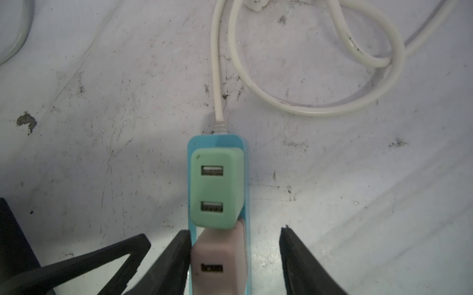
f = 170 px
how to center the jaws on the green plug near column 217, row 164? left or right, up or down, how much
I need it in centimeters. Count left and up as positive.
0.7, 3.8
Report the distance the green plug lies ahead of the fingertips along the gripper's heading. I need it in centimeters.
1.3
